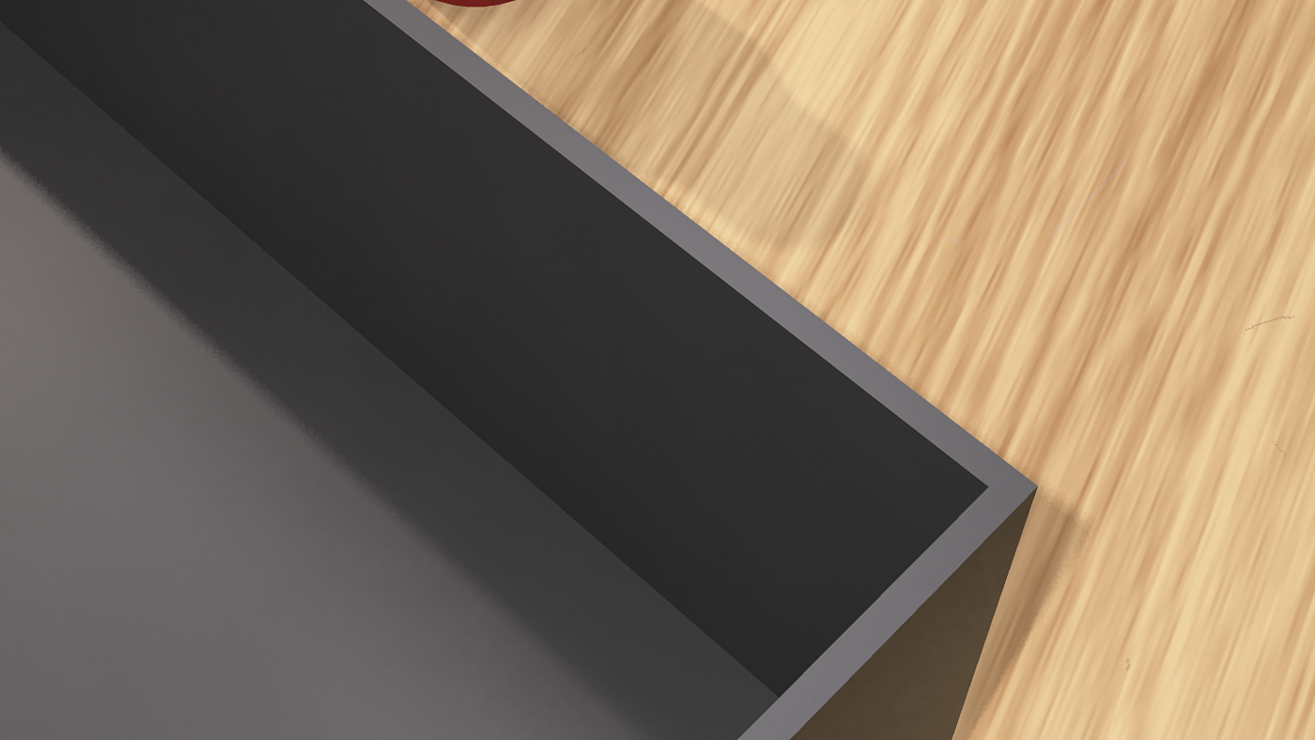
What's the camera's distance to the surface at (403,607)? ~38.8 centimeters
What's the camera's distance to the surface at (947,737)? ~34.0 centimeters
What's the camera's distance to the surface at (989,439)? ~41.2 centimeters
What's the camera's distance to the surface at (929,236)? ~43.9 centimeters
